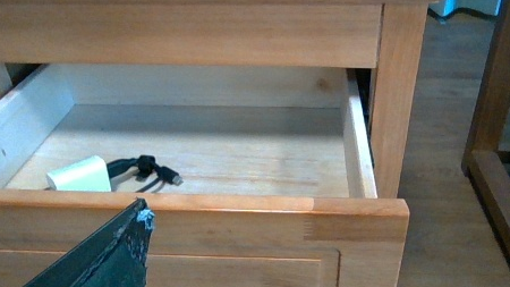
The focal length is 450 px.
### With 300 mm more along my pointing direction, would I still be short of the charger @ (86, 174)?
No

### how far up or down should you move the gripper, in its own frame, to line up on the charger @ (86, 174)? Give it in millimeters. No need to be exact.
178 mm down

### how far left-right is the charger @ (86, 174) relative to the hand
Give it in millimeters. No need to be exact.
189 mm left

